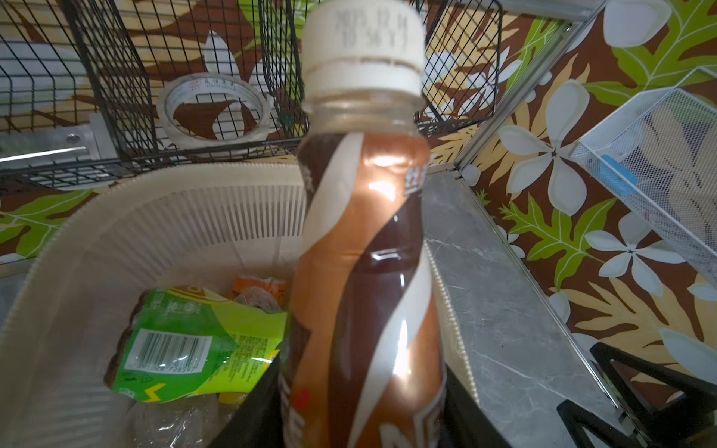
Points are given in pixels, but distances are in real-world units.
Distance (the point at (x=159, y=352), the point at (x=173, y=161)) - 12.4 cm
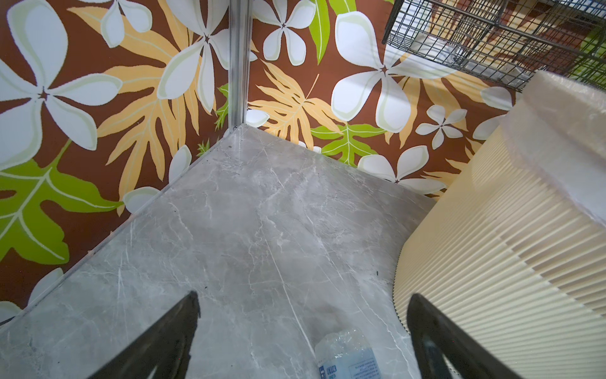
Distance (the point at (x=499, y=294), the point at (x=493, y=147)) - 14.7 cm
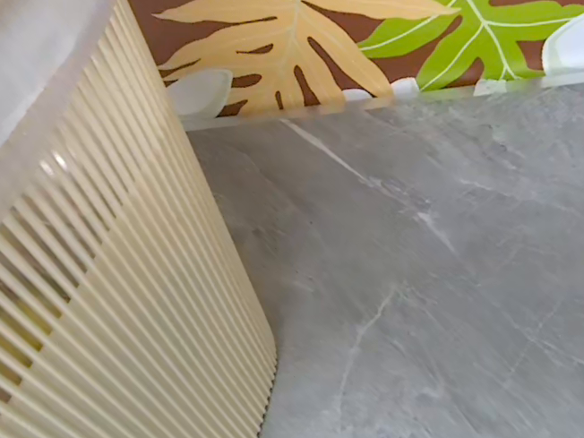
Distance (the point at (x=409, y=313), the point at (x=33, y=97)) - 27.9 cm
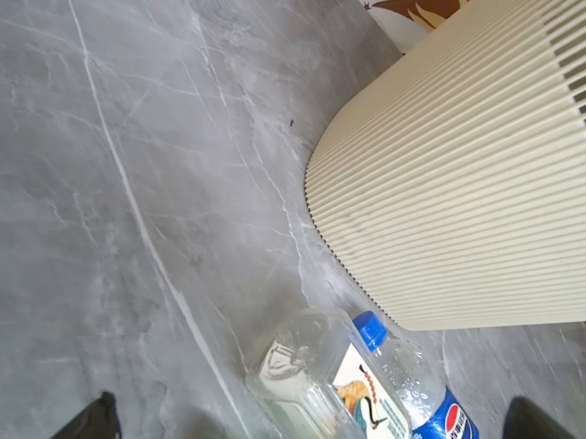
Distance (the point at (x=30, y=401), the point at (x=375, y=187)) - 22.1 cm
